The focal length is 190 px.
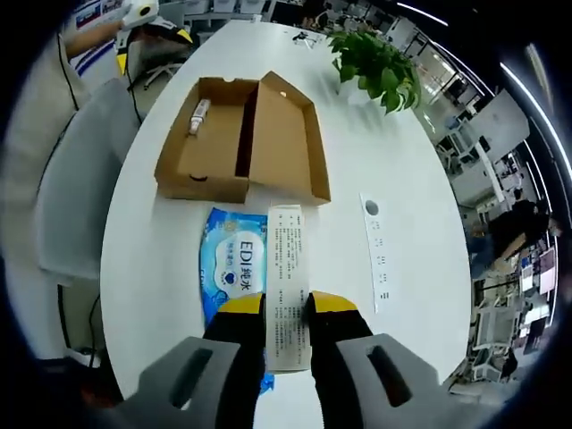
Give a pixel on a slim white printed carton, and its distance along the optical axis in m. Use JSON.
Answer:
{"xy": [288, 269], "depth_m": 0.116}

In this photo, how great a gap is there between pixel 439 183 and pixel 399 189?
32.4 centimetres

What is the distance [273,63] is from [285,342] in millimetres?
838

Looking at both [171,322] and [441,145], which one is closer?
[171,322]

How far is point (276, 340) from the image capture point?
0.10 m

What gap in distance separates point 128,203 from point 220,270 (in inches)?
9.60

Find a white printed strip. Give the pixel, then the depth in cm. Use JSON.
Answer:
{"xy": [377, 249], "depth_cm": 38.5}

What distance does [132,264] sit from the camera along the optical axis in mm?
245

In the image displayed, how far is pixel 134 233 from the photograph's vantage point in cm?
26.4

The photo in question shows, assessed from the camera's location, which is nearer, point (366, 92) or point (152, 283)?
point (152, 283)

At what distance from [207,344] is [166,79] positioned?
2.42m

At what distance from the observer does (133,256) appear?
0.25 metres

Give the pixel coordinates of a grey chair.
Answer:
(85, 187)

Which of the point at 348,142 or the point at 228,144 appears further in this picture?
the point at 348,142

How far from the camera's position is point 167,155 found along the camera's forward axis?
0.27 metres

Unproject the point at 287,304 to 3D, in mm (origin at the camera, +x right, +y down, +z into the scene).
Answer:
(0, 56, 104)

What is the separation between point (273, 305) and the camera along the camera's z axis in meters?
0.10

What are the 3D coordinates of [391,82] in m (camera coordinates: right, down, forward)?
(0.308, -0.377, 0.391)

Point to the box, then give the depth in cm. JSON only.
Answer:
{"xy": [214, 147], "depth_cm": 37.1}

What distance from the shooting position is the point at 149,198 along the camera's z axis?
0.30m

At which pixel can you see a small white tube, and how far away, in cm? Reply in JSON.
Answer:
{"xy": [198, 115], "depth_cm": 35.8}

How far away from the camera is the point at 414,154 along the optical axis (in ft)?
1.95
